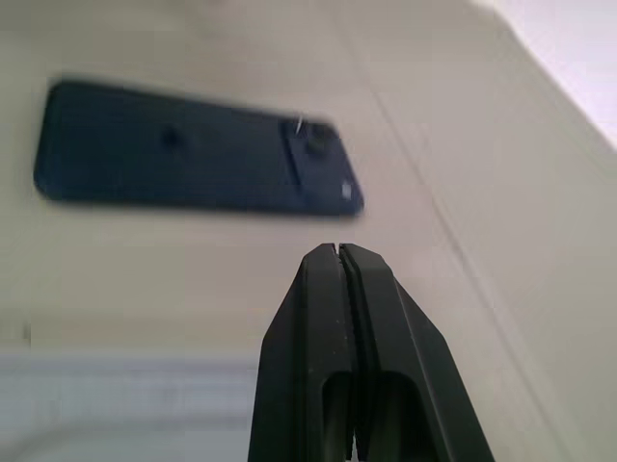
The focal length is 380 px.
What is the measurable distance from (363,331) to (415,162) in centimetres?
25.4

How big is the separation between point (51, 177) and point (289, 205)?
0.113m

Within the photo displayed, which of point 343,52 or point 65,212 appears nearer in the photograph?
point 65,212

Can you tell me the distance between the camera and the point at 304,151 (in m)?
0.240

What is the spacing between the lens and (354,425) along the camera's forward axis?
63 millimetres

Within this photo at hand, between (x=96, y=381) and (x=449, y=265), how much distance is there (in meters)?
0.202

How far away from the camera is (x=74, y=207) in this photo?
6.58 inches

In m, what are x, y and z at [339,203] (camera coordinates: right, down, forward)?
(0.022, -0.016, 0.228)

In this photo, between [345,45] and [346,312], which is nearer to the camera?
[346,312]

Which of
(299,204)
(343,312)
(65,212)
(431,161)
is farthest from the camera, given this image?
(431,161)

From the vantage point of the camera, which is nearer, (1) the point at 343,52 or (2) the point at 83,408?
(2) the point at 83,408

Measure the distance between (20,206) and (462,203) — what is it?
0.273 meters

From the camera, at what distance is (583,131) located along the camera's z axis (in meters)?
0.483

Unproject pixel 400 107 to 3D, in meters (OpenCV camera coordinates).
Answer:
(0.086, -0.110, 0.338)

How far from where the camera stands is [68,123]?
184 mm

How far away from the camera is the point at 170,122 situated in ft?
0.694

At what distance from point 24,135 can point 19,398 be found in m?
0.122

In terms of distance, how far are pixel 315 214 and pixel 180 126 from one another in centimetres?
9.1

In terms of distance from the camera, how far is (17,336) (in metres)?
0.132

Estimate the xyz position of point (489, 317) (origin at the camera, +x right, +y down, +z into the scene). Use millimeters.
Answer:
(112, 52, 228)

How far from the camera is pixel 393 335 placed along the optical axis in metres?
0.064

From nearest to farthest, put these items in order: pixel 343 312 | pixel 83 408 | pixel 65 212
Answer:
pixel 343 312 < pixel 83 408 < pixel 65 212

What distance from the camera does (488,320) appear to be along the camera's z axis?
22.6cm
